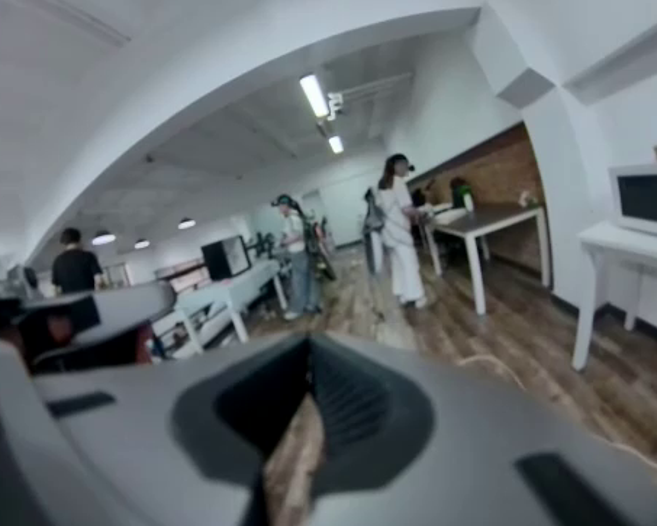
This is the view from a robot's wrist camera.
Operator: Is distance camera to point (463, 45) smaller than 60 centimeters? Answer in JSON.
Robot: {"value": false}
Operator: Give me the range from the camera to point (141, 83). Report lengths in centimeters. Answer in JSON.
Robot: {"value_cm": 98.9}
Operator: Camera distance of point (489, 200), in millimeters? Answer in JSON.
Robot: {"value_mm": 2198}
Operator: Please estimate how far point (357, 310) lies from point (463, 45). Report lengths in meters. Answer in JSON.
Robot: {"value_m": 2.923}
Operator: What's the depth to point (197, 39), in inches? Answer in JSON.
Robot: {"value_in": 34.2}
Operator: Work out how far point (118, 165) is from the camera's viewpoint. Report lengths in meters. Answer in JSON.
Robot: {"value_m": 1.302}
